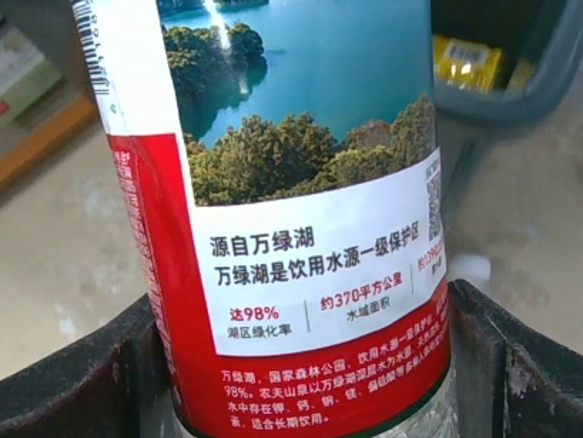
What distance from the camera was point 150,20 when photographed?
8.5 centimetres

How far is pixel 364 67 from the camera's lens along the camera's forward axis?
0.290ft

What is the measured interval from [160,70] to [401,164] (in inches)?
1.51

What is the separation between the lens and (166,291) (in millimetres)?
103

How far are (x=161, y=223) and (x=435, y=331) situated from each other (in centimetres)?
5.2

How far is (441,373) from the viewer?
0.11 meters

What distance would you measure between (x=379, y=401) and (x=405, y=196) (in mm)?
35

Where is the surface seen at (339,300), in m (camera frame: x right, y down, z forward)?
(0.008, 0.013, 0.096)

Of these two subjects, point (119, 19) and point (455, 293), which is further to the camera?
point (455, 293)

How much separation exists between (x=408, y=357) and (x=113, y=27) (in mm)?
70

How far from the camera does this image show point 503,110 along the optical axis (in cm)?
18.4

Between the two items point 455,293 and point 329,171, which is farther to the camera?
point 455,293

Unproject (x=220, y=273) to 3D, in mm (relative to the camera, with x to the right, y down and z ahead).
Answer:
(-11, 8, 95)

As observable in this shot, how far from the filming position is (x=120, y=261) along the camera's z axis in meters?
0.55

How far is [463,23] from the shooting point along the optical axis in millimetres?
520

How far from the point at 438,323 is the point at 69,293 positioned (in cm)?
49.5

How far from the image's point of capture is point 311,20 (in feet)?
0.28

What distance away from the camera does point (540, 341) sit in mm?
100

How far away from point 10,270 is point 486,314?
53.8 centimetres

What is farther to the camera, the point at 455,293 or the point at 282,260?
the point at 455,293

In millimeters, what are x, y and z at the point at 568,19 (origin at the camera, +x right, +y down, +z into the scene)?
(86, -62, 188)
